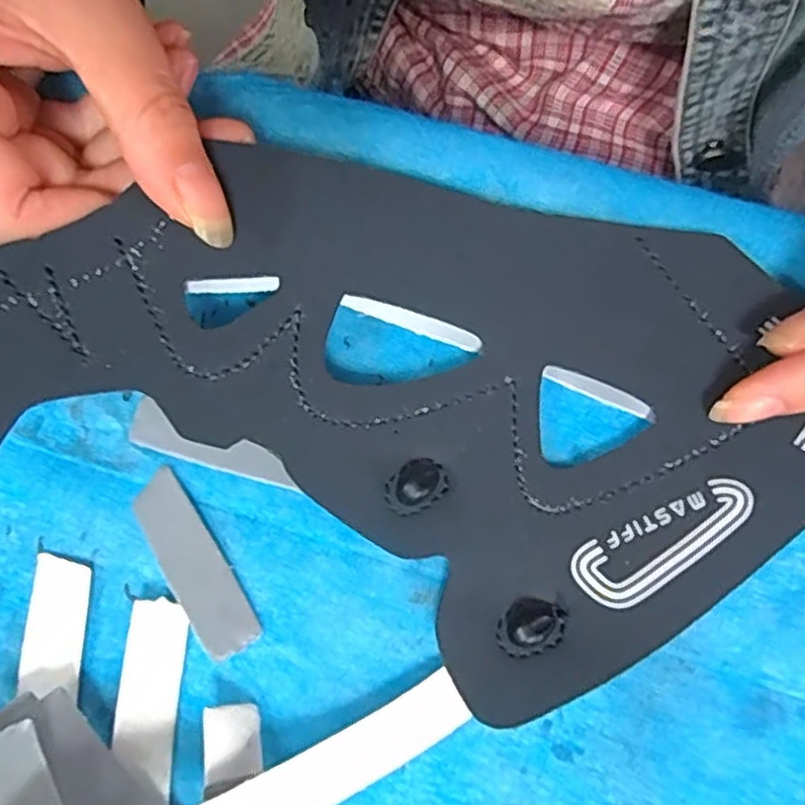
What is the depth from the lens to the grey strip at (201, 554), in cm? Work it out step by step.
Edges: (146, 484), (241, 650)
Physical size across the line of sight ≈ 4.6 cm
Apparent size = √((241 - 146)² + (650 - 484)²) = 191 px
Focal length ≈ 710 px
Depth = focal length · physical size / apparent size = 710 · 4.6 / 191 = 17.1 cm
